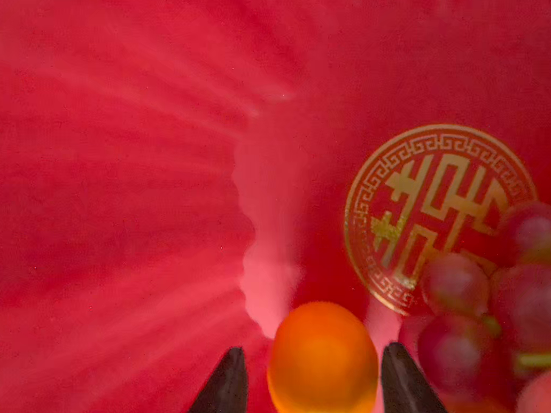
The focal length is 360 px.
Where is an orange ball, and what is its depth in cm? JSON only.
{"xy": [322, 367], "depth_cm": 9.0}
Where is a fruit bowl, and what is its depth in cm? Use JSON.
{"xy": [237, 78], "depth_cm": 10.5}
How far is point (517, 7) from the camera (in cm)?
10.2
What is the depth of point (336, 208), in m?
0.115
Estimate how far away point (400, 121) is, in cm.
11.0
